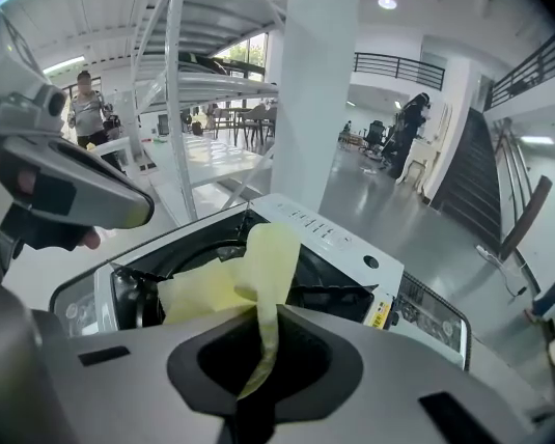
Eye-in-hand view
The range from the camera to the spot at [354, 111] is 147 inches.
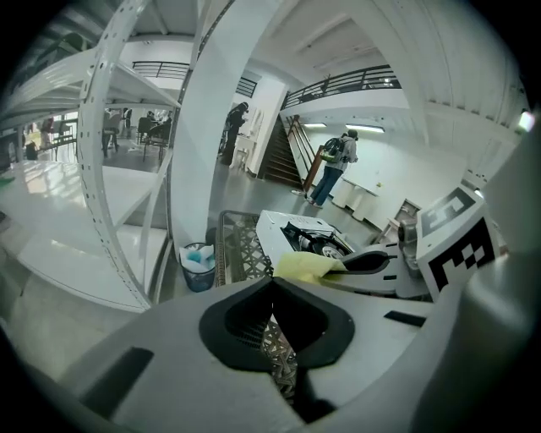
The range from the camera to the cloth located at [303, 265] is 6 inches.
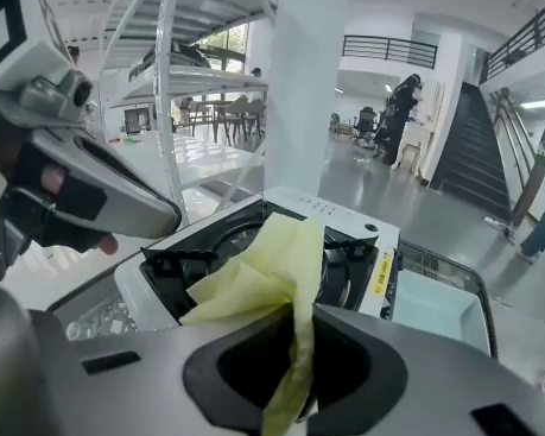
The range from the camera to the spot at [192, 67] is 19 inches.
